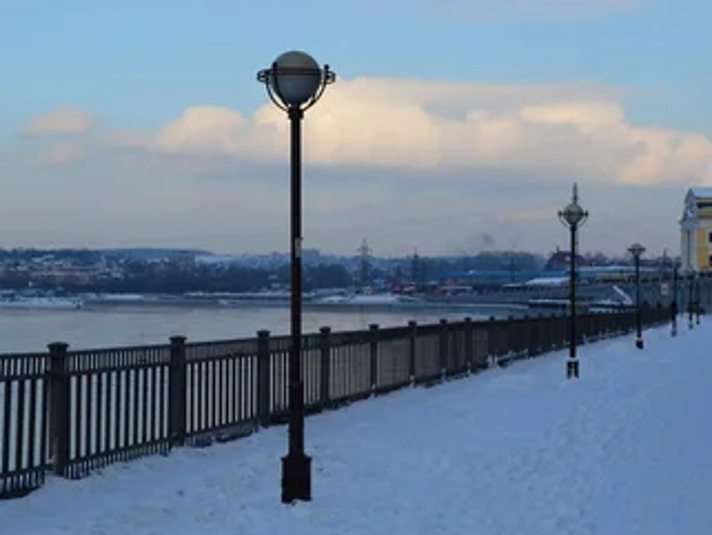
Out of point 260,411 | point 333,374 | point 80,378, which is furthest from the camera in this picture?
point 333,374

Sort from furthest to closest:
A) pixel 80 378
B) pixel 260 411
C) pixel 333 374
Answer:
pixel 333 374 > pixel 260 411 > pixel 80 378

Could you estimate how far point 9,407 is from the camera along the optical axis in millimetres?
9727

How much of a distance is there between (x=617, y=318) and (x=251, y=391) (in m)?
42.6

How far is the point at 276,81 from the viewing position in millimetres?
10292

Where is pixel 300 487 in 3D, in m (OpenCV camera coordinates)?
(-0.49, 1.95, 9.82)

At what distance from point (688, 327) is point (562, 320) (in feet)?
107

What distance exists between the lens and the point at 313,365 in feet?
55.9

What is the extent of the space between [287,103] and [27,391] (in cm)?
356

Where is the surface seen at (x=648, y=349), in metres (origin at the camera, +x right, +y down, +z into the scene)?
(10.27, 2.88, 38.06)

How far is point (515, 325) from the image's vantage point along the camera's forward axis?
1200 inches

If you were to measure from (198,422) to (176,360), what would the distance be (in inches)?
41.2

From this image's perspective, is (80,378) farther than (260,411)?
No

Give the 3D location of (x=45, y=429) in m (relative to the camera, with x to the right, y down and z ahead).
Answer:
(-2.83, 1.48, 10.20)

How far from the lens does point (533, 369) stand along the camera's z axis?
26654 millimetres

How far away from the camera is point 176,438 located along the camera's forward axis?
12469 millimetres

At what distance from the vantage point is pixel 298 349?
10556 mm

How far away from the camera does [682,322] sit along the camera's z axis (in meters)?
78.6

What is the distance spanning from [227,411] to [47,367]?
367 centimetres

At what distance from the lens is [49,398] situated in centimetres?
1028

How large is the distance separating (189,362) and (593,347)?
29147 millimetres

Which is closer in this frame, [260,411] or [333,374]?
[260,411]
